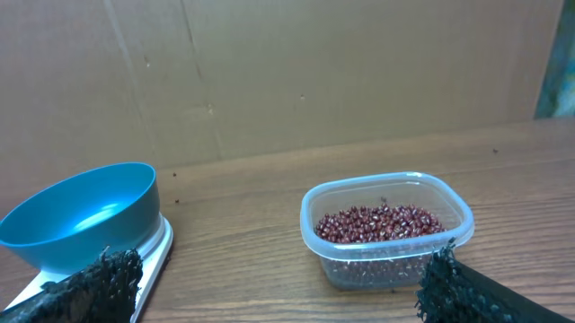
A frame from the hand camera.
> Horizontal alignment with the white scale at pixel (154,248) requires moving which way, left or right?
Left
> Horizontal alignment with the blue bowl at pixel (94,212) requires moving which way, left or right?
Left
> how far till the fingertips are even with the blue bowl
(in m)
0.272 m
> Depth of the white scale from the viewer? (in m)
0.361 m
